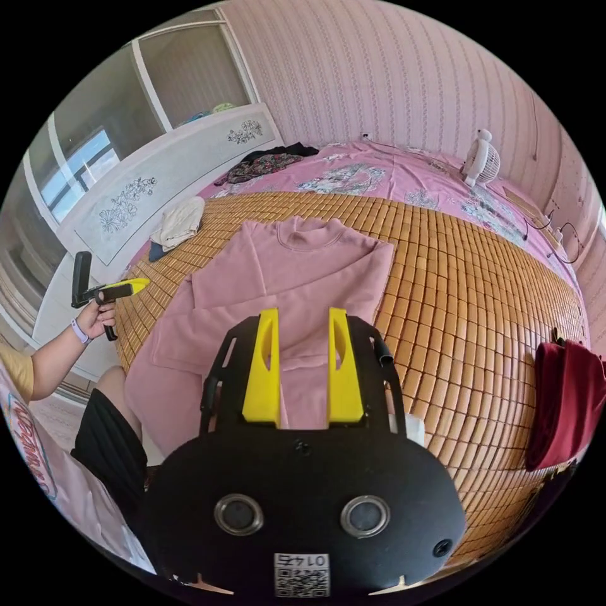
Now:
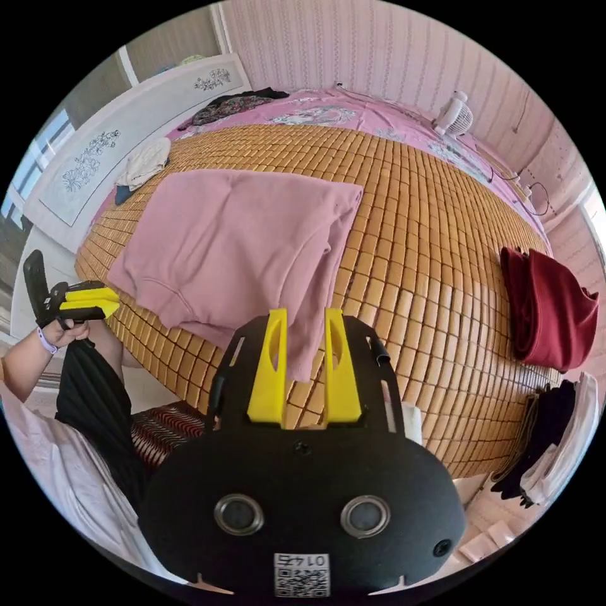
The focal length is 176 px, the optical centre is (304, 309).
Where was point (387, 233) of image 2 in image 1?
[419, 361]
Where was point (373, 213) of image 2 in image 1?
[406, 332]
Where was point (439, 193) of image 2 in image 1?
[479, 284]
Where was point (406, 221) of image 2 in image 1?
[441, 340]
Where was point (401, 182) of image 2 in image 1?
[439, 278]
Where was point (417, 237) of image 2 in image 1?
[451, 360]
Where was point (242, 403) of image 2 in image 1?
on the gripper
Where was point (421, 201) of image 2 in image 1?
[460, 304]
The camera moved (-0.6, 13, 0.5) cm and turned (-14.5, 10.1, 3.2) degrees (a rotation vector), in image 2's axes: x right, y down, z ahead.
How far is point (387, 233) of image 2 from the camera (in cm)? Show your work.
Same point in image 1: (419, 361)
Lens distortion: too large to triangulate
Depth ≈ 25.4 cm
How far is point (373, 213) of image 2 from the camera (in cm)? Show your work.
Same point in image 1: (406, 332)
Lens distortion: too large to triangulate
Depth ≈ 27.0 cm
